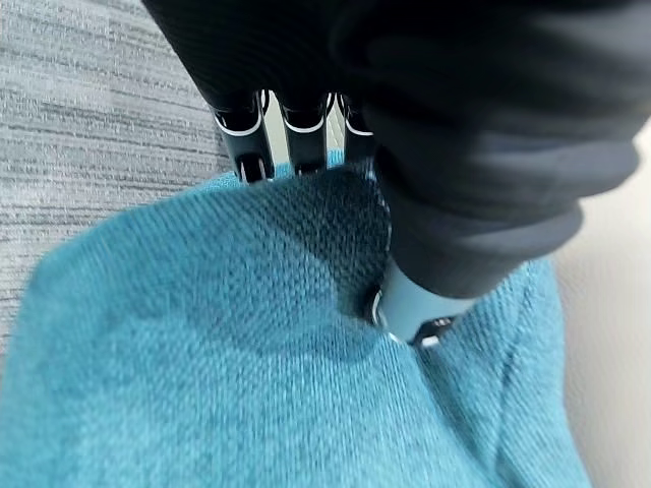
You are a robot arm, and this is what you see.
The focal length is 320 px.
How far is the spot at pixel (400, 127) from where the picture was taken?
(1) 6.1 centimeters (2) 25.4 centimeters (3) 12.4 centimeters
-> 1
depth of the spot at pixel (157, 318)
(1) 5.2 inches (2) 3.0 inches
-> 1
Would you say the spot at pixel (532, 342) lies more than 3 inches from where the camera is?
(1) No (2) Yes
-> 2
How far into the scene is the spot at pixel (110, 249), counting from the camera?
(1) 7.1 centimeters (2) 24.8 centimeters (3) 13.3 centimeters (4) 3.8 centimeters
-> 3
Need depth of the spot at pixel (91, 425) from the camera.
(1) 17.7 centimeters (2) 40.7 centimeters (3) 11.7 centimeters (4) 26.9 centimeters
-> 3
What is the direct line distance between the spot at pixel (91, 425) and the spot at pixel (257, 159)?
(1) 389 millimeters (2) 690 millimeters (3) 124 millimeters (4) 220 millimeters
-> 3
